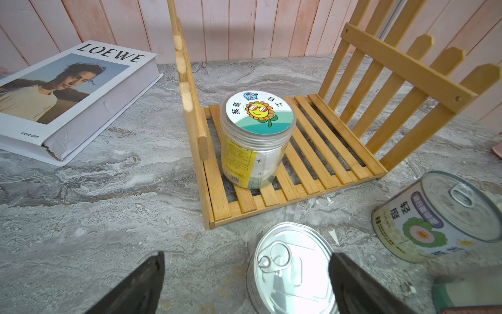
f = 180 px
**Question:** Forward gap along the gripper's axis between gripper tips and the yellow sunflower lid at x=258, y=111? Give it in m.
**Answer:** 0.128 m

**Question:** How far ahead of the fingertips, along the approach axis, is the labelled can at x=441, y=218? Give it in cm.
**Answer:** 6.3 cm

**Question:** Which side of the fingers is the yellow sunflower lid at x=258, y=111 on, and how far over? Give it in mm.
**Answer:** 13 mm to the right

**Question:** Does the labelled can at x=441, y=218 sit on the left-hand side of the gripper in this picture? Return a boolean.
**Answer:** false

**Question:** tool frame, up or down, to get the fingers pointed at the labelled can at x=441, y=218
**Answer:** down

